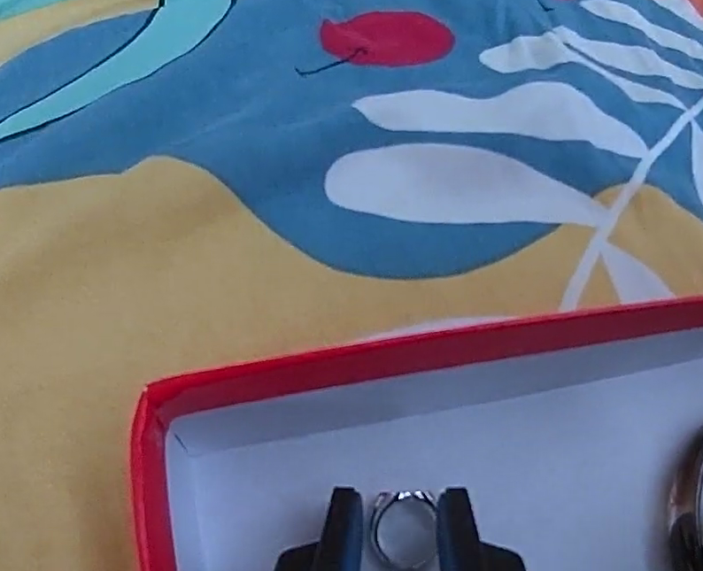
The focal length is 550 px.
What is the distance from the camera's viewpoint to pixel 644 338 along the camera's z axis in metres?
0.13

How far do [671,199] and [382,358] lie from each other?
0.500 ft

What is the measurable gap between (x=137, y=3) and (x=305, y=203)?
0.19m

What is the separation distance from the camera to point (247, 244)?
6.53 inches

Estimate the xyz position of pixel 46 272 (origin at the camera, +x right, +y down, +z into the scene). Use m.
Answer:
(-0.098, -0.007, 0.156)

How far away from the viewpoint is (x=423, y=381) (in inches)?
4.87

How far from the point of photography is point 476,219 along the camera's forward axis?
177 mm

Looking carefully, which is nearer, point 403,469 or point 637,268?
point 403,469

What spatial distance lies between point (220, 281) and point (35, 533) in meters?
0.09

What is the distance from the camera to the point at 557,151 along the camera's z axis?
0.620 ft

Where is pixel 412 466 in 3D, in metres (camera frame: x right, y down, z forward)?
(0.015, 0.046, 0.131)

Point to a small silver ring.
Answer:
(401, 536)

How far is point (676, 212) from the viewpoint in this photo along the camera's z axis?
0.613 feet

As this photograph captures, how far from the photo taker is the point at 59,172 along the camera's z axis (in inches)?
7.17

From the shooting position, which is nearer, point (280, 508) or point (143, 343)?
point (280, 508)

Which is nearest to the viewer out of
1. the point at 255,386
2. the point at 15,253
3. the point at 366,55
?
the point at 255,386

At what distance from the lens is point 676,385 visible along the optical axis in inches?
5.80

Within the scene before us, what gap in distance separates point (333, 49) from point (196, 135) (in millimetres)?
84

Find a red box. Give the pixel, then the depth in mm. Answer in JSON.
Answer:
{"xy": [476, 341], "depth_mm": 115}
